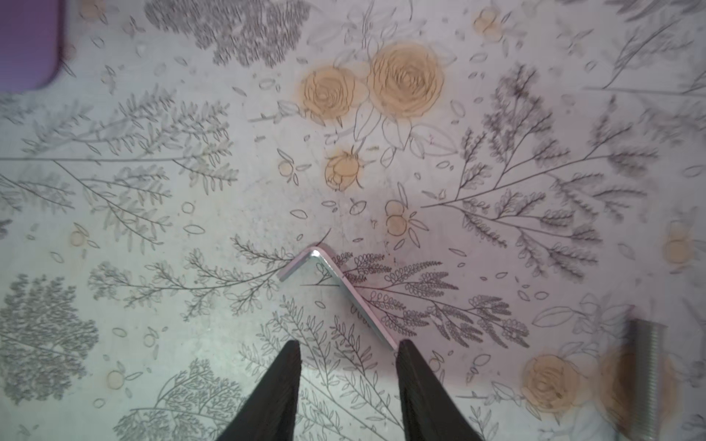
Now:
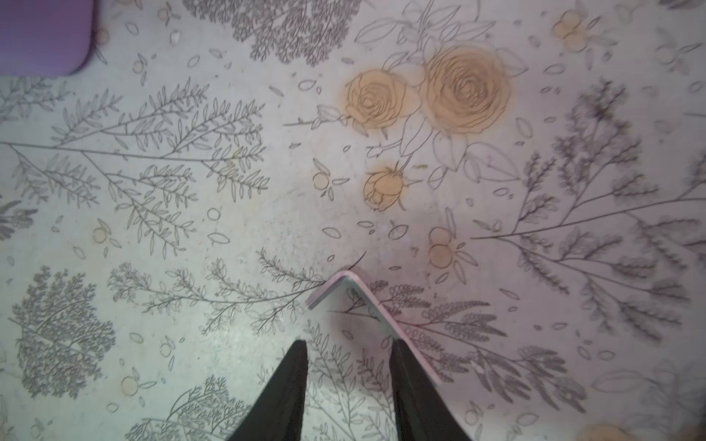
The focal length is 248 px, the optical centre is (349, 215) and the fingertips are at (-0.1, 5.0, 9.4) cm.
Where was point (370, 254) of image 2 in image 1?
[335, 229]
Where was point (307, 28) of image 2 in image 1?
[264, 34]
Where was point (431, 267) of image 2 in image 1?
[389, 236]
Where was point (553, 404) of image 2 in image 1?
[502, 343]
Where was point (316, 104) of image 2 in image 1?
[276, 101]
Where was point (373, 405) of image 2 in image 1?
[348, 366]
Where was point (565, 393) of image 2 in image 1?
[511, 332]
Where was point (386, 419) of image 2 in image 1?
[360, 376]
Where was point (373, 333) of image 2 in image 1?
[343, 300]
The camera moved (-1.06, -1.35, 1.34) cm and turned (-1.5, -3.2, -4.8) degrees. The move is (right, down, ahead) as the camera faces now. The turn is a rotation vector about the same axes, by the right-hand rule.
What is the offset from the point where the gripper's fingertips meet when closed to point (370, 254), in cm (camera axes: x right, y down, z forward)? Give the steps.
In image 1: (335, 229)
Lens distortion: small
Without the rotation = (335, 229) rotated by (1.5, 3.2, 4.8) degrees = (348, 222)
Parallax in y = 222 - 254 = -32 px
Pixels from centre = 222 - 215 = 7 px
Depth = (focal length * move down - pixels from centre * move ahead) / parallax = (248 * (-1.35) - 7 * 1.34) / (-32) = (-334.8 - 9.38) / (-32) = -344.18 / (-32) = 10.8 cm
Right of the camera = (x - centre x) * depth / focal length = (370 - 349) * 10.8 / 248 = 0.9 cm
Down from the camera = (y - centre y) * depth / focal length = (254 - 215) * 10.8 / 248 = 1.7 cm
Offset = (right, down, depth) - fingertips = (0.9, 1.7, 10.8) - (-0.1, 5.0, 9.4) = (1.0, -3.3, 1.4) cm
Would closing now pinch that exact spot? no
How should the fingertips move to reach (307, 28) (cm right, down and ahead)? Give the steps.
In image 1: (264, 34)
Lens distortion: small, but non-square pixels can throw off triangulation
Estimated depth ≈ 12.0 cm
Right of the camera ≈ -2.0 cm
Down from the camera ≈ -8.5 cm
Offset = (right, down, depth) - fingertips = (-2.0, -8.5, 12.0) - (-0.1, 5.0, 9.4) = (-1.9, -13.5, 2.6) cm
Would closing now pinch that exact spot? no
